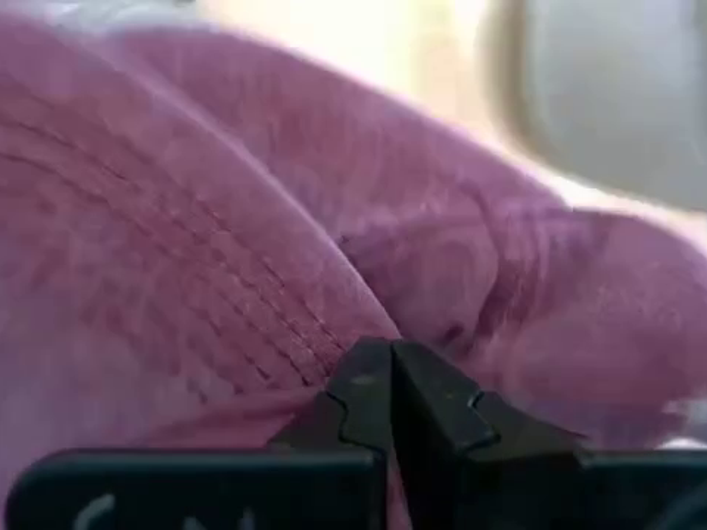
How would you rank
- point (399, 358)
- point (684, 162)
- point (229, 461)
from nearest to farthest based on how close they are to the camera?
point (229, 461) → point (399, 358) → point (684, 162)

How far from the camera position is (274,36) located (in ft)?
0.705

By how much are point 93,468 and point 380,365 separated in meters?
0.056

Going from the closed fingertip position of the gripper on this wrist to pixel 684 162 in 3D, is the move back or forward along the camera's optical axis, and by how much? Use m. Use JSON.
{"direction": "forward", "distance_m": 0.121}

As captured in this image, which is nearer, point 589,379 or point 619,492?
point 619,492

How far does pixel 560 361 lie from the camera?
0.104 m

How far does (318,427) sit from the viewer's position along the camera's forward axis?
0.062 m

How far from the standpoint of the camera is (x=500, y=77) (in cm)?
22.4

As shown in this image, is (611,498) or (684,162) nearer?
(611,498)

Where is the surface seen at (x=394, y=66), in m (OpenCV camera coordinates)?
(0.018, -0.091, 0.217)

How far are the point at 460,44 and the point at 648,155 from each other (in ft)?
0.342

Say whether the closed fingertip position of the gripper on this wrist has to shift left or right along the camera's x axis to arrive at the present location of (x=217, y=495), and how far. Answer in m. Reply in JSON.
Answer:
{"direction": "left", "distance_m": 0.017}

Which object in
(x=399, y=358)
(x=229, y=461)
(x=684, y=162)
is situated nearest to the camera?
(x=229, y=461)

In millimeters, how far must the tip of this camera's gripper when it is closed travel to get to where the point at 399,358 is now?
20

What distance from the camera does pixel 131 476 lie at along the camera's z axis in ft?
0.111

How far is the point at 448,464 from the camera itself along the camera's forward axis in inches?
2.48

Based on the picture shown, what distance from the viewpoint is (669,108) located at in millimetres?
233

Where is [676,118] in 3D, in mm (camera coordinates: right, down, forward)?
(157, -71, 233)

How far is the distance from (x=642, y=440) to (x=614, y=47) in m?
0.207

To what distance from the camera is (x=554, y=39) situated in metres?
0.232

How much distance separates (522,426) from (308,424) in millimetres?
29

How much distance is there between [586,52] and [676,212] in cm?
8.8

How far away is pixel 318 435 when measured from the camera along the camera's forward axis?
61 mm

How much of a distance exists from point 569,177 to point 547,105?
0.036 metres

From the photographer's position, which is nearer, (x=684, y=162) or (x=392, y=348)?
(x=392, y=348)

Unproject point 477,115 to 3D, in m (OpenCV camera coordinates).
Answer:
(0.057, -0.068, 0.218)

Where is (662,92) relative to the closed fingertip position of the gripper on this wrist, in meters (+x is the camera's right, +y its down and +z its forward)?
(0.144, -0.104, 0.125)
